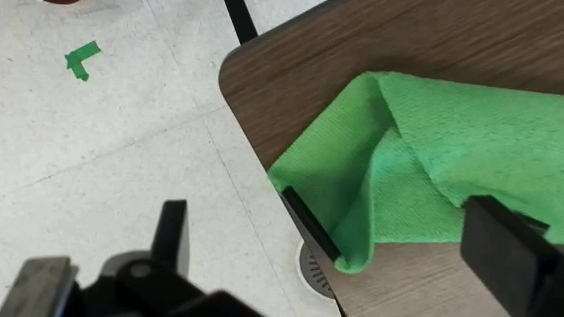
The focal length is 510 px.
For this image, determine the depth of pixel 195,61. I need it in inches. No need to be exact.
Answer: Maybe 40 in.
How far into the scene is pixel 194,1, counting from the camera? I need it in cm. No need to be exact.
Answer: Maybe 96 cm.
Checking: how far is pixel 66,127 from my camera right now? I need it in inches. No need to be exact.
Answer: About 42 in from the camera.
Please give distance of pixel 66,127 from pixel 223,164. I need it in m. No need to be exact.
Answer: Around 0.35 m.
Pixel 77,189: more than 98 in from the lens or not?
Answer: No
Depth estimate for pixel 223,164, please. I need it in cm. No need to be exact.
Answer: I'd estimate 111 cm.
